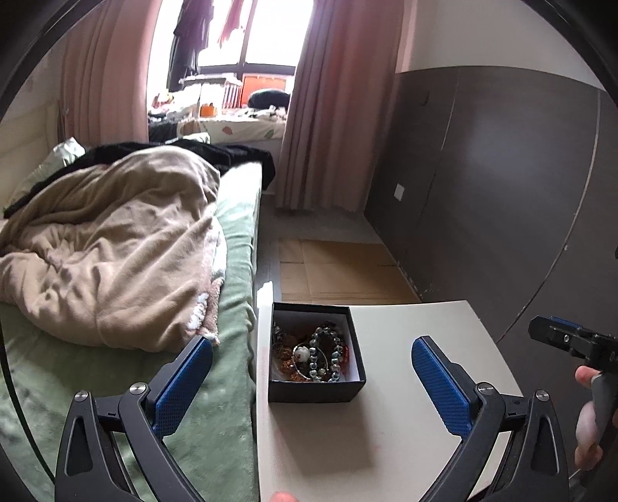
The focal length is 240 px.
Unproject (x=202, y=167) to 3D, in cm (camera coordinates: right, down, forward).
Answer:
(-30.6, -28.6, 58.0)

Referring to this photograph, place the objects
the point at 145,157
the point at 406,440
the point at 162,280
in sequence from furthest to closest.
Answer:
the point at 145,157, the point at 162,280, the point at 406,440

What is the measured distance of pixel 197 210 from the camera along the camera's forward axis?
1.649 feet

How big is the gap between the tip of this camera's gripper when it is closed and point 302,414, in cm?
17.9

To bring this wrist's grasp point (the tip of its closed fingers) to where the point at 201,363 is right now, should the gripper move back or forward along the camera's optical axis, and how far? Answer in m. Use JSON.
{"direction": "back", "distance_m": 0.038}

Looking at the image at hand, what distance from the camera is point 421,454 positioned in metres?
0.20

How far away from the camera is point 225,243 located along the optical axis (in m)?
0.50

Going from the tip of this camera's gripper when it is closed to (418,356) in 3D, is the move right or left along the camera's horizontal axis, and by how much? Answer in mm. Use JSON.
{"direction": "right", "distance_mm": 52}

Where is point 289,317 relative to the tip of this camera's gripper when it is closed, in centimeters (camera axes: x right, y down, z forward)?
(-2.9, 3.1, 18.2)

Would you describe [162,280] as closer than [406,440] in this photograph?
No

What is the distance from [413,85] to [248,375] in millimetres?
1641

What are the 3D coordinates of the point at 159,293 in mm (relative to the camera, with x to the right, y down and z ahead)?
(-218, 36, 291)

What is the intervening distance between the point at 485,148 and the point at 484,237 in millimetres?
365

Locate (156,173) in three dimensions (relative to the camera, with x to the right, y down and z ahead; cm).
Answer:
(-36.6, -22.5, 44.6)

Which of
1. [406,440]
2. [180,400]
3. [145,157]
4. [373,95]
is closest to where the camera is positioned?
[180,400]

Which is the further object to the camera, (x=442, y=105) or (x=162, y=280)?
(x=442, y=105)

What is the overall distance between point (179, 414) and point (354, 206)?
1776mm

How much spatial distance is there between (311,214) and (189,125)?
1.13 meters

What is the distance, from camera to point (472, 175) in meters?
0.77

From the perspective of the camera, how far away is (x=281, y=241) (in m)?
1.39

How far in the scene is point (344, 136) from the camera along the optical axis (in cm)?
141.6

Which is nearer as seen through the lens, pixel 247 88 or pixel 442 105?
pixel 442 105

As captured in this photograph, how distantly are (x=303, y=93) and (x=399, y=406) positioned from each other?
5.116ft

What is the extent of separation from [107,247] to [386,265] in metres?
1.31

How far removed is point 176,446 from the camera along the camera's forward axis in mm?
176

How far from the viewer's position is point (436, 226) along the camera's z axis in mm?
1027

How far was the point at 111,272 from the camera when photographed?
268 millimetres
